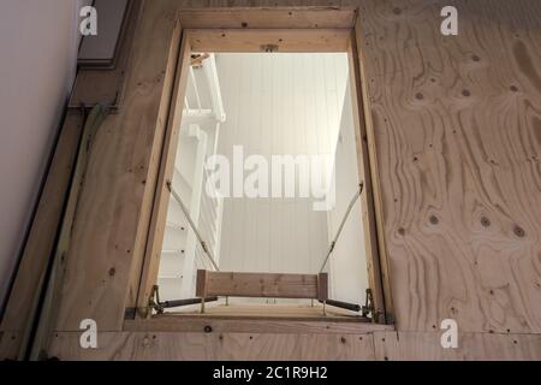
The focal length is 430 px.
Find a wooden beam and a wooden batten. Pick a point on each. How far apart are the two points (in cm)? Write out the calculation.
Wooden beam: at (370, 187), depth ≈ 136.4 cm
Wooden batten: at (269, 40), depth ≈ 170.4 cm
Difference across the image ≈ 66.3 cm
Depth difference = 170.4 - 136.4 = 34.0 cm
Total distance = √(difference across the image² + depth difference²) = √(66.3² + 34.0²) = 74.5 cm
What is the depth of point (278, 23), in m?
1.66
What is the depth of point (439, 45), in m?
1.53
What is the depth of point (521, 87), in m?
1.45
